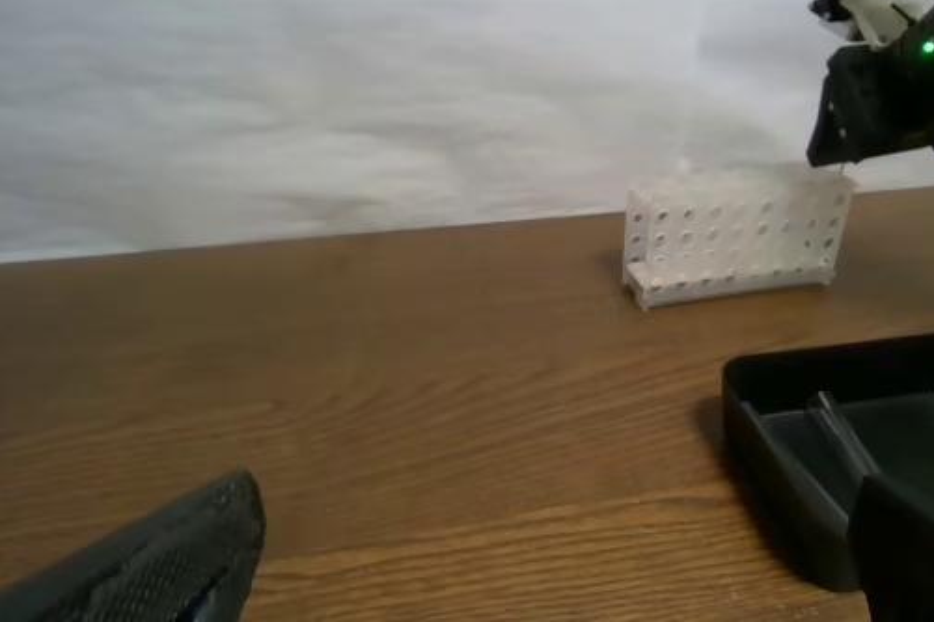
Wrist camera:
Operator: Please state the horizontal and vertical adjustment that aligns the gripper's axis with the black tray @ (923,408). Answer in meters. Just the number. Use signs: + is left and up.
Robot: -0.219, -0.163
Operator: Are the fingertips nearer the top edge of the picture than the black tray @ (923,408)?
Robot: no
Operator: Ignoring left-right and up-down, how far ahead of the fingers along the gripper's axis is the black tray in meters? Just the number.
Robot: 0.248
